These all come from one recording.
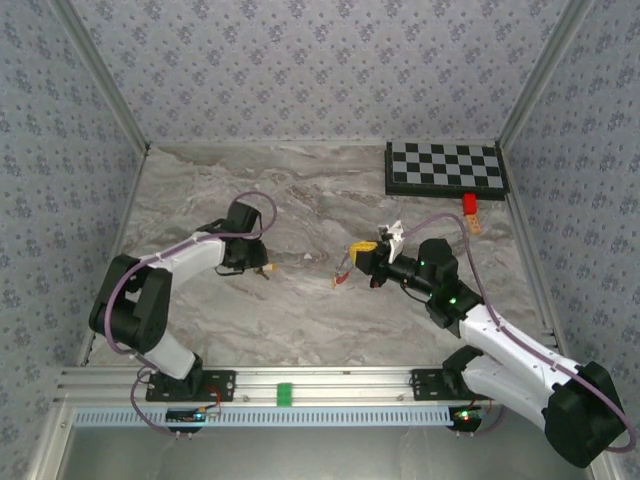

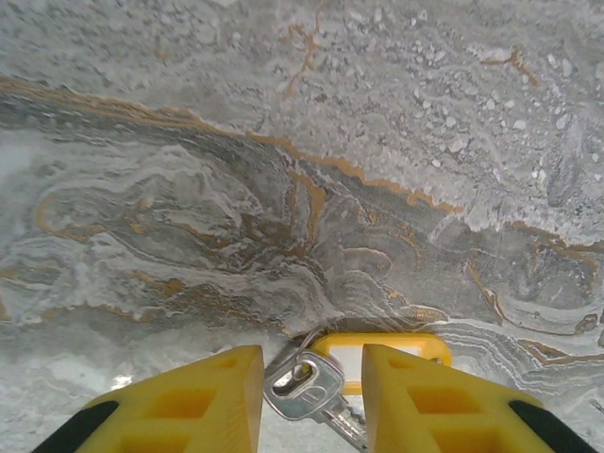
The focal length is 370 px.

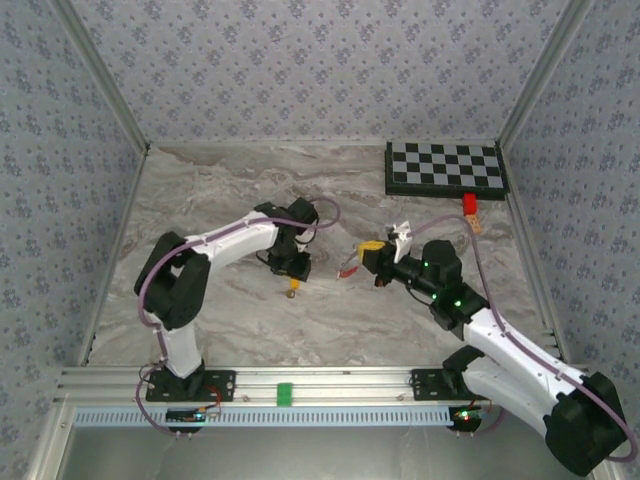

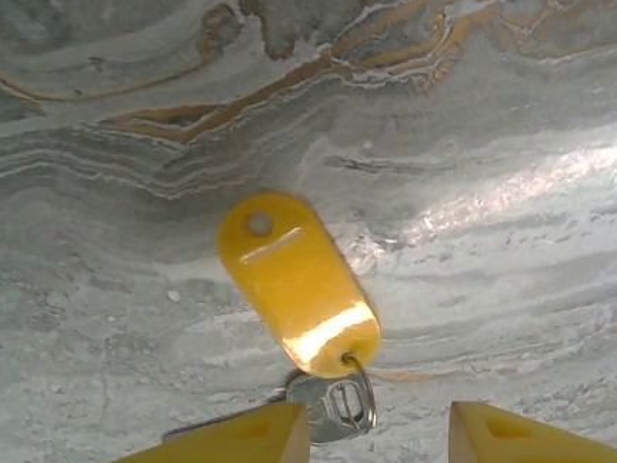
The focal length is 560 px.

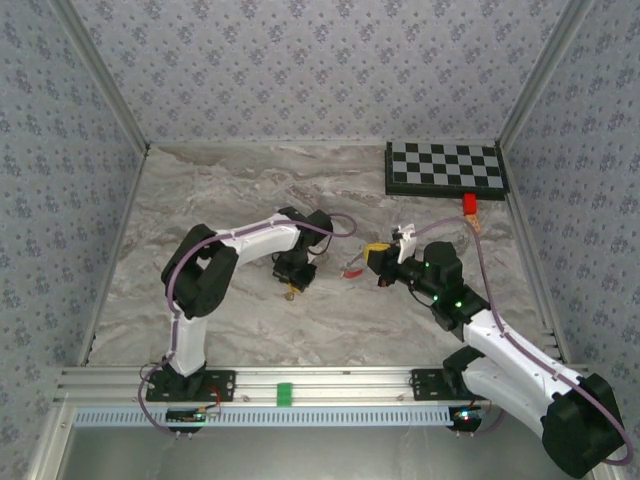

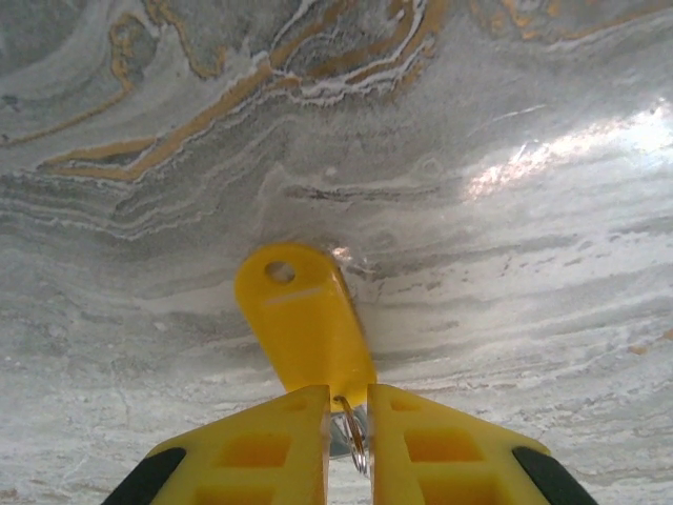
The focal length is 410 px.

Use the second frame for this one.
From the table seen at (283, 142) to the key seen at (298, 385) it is 3.0 in.
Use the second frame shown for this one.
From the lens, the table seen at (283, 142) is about 4.2 in away.
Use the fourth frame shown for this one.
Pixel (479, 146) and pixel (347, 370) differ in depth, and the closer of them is pixel (479, 146).
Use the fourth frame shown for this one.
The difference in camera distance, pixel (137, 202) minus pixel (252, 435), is 1.4 in.
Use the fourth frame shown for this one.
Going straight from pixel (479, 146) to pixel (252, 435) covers 2.8 in.
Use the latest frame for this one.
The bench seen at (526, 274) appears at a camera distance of 3.3 in.
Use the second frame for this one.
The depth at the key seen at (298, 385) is 4.6 in.
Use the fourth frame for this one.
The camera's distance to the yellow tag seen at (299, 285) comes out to 4.8 in.
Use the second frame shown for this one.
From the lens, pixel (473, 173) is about 4.7 in away.
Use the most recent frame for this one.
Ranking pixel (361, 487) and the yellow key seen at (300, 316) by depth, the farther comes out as pixel (361, 487).
